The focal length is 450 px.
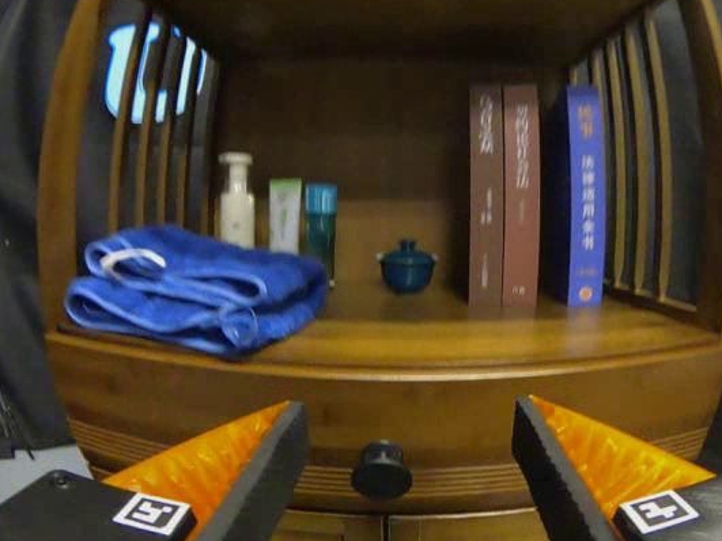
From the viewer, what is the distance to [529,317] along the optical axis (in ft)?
1.300

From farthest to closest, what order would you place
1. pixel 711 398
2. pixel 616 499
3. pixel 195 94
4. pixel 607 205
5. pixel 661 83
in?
1. pixel 195 94
2. pixel 607 205
3. pixel 661 83
4. pixel 711 398
5. pixel 616 499

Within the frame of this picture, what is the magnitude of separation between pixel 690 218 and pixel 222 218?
0.896 metres

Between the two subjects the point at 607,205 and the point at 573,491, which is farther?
the point at 607,205

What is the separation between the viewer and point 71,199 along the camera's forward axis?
31.3 centimetres

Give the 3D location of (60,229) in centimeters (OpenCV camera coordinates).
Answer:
(-25.0, -3.1, 30.5)

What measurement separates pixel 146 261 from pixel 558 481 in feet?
1.080

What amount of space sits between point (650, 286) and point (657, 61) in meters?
0.274

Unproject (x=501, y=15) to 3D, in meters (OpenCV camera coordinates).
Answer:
(0.154, -0.333, 0.411)

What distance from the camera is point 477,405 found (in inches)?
10.91

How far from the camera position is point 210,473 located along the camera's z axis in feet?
0.332

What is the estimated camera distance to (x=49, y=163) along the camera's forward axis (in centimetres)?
28.1

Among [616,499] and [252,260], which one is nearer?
[616,499]

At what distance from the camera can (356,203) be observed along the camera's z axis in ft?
2.036

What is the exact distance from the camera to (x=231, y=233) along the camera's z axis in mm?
522

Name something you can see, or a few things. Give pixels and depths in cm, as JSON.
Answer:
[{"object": "drawer", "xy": [389, 407], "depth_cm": 28.1}, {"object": "tabletop", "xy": [486, 339], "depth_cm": 33.5}, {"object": "teal container", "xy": [318, 223], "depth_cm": 52.1}, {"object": "white pump bottle", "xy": [235, 200], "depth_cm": 51.9}, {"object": "folded blue towel", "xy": [195, 287], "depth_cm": 31.5}, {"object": "small dark blue lidded pot", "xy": [408, 267], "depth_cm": 50.8}]

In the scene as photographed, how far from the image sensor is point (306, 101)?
0.607m

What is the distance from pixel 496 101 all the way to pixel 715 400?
401 millimetres
